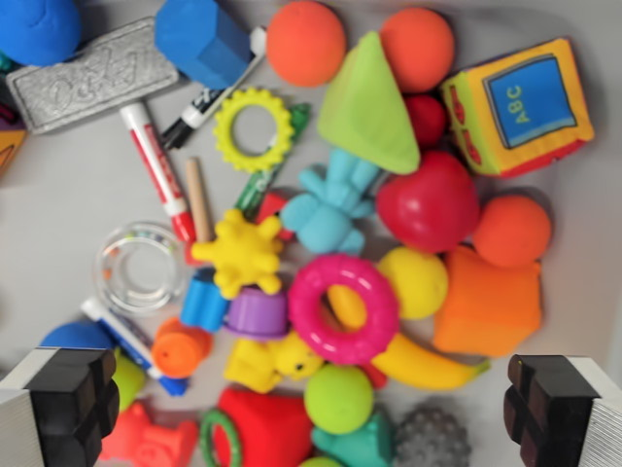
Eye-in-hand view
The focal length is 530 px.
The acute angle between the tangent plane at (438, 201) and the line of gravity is 85°.
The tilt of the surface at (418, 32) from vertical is 73°.
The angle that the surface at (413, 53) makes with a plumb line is 79°.
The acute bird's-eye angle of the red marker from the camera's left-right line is 70°.
